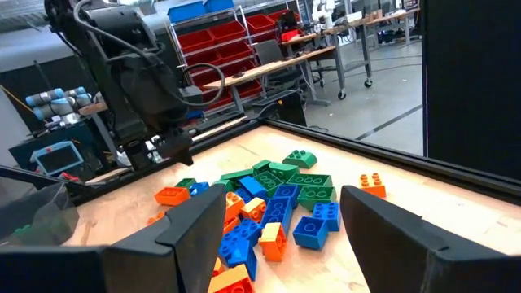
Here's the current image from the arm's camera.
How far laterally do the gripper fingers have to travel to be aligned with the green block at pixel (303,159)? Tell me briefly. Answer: Approximately 6.6 centimeters right.
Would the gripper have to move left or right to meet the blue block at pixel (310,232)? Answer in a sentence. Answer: The answer is right.
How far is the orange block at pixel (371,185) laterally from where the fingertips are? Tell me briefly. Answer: From here, 14.0 centimeters right.
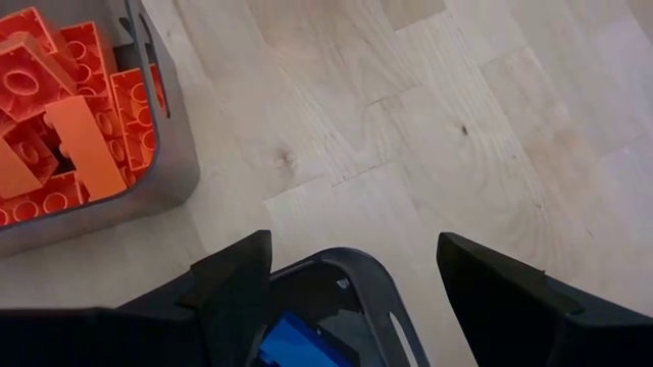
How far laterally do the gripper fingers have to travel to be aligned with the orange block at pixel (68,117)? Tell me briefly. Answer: Approximately 14.2 centimeters left.
